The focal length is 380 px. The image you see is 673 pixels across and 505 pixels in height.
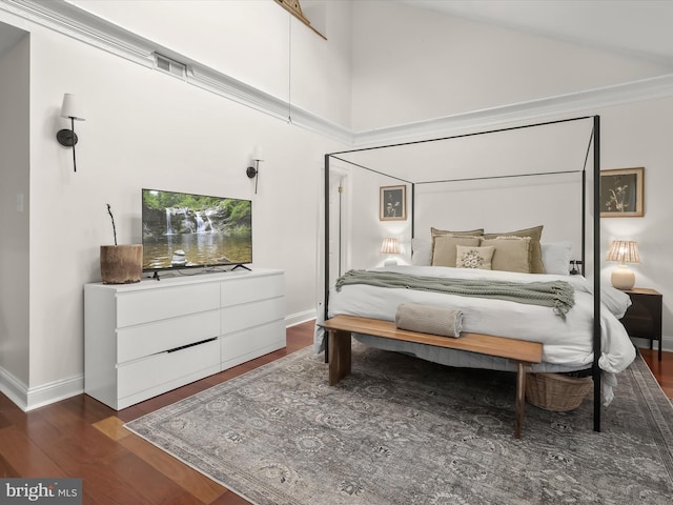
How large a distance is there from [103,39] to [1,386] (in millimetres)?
2465

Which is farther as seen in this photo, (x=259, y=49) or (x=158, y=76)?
(x=259, y=49)

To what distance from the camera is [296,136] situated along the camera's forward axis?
436 cm

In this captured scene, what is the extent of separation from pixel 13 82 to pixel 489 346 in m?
3.35

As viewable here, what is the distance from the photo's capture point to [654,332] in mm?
3250

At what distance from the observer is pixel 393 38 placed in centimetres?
503

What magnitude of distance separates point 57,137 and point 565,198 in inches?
178

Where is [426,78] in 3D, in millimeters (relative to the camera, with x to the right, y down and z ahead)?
(1154, -2233, 4832)

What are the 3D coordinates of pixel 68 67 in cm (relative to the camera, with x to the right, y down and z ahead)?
(-174, -120, 245)

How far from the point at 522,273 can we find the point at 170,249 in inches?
118

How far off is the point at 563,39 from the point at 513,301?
3260mm

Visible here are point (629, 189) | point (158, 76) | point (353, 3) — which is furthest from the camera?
point (353, 3)

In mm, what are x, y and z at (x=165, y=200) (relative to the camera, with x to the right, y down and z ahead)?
(-1298, -395, 2859)

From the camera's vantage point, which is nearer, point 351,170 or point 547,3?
point 547,3

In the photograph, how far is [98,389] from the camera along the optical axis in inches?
95.0

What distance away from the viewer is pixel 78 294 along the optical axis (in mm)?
2506

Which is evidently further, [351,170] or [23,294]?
[351,170]

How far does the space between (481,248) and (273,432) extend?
2616 millimetres

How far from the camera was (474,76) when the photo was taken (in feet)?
14.9

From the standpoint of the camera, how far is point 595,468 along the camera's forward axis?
5.57ft

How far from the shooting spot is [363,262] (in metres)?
5.30

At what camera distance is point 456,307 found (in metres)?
2.44

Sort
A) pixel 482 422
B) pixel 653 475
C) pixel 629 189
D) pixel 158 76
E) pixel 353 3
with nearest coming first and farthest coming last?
pixel 653 475, pixel 482 422, pixel 158 76, pixel 629 189, pixel 353 3
